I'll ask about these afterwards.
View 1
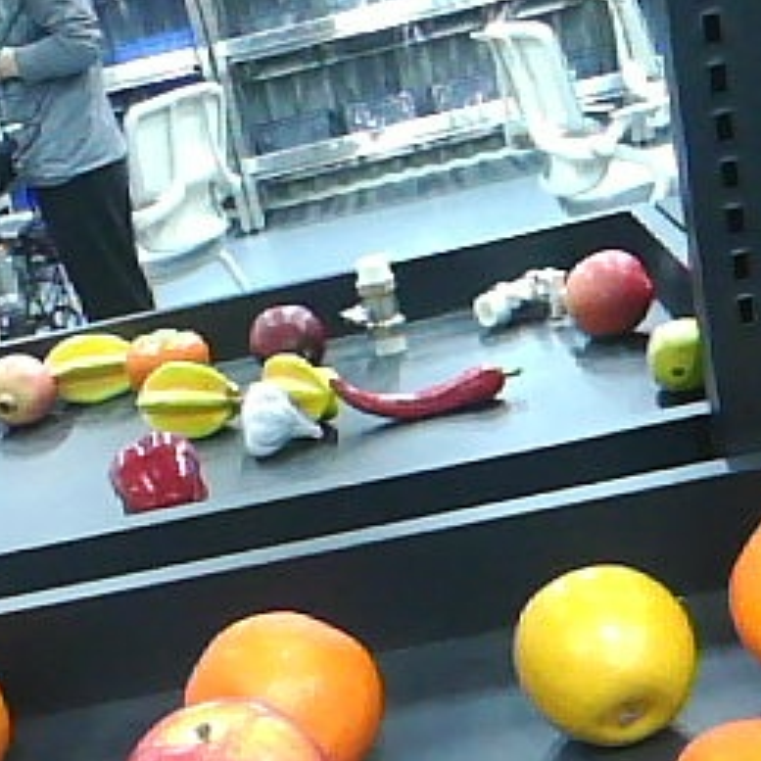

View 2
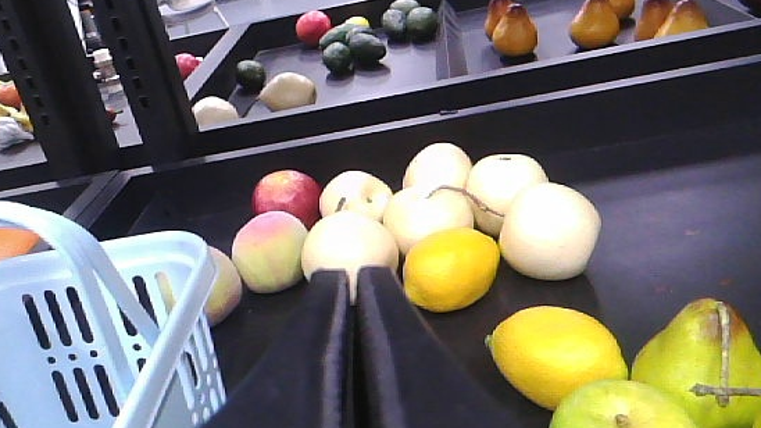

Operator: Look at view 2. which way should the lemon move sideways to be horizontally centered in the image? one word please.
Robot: Left.
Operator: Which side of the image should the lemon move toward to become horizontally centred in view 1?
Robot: Left.
